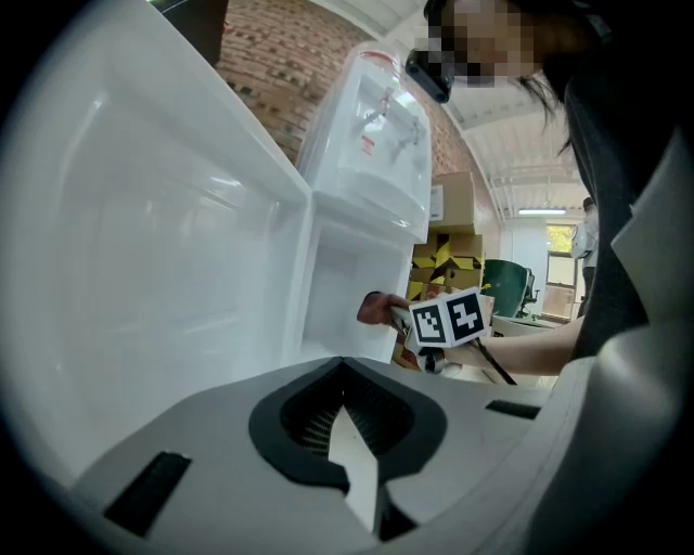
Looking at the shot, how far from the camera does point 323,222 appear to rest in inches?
10.26

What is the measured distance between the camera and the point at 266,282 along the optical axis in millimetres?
194

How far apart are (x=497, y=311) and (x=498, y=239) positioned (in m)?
2.797

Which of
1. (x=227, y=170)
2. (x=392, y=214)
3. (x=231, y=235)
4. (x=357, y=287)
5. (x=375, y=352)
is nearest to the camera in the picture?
(x=227, y=170)

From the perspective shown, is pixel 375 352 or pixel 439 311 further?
pixel 375 352

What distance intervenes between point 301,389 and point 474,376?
717 mm

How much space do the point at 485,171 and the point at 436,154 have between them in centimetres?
231.5

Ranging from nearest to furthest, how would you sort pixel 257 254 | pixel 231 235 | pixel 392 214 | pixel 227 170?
1. pixel 227 170
2. pixel 231 235
3. pixel 257 254
4. pixel 392 214

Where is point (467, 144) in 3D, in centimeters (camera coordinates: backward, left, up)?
(-176.6, -185.9, 203.5)

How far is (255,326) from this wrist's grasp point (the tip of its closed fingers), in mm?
148

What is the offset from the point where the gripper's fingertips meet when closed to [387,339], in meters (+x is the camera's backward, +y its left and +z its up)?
(-0.285, -0.095, -0.109)

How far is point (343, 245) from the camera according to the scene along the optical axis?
422 mm

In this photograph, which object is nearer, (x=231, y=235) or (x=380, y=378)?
(x=380, y=378)

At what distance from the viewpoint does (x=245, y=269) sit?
0.540ft

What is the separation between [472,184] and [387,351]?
652 mm

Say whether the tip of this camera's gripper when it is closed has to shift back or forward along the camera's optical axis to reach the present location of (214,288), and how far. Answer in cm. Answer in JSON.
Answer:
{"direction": "forward", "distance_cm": 2.0}

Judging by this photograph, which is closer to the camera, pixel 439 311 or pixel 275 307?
pixel 439 311

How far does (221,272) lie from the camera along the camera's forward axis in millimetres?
136

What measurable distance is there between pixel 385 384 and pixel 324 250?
1.343 feet

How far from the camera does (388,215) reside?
0.285 metres

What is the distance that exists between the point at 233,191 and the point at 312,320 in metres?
0.385

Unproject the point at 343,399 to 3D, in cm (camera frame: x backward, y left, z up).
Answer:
(-9.5, 0.3, -8.4)

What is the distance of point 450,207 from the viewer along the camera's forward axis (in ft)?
1.726

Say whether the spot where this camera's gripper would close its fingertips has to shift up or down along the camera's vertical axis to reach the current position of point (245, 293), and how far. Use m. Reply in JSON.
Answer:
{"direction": "up", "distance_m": 0.034}

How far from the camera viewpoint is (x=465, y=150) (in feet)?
5.517

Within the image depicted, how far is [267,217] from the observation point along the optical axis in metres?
0.178

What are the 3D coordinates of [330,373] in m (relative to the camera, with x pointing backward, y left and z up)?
(-0.086, 0.010, -0.056)
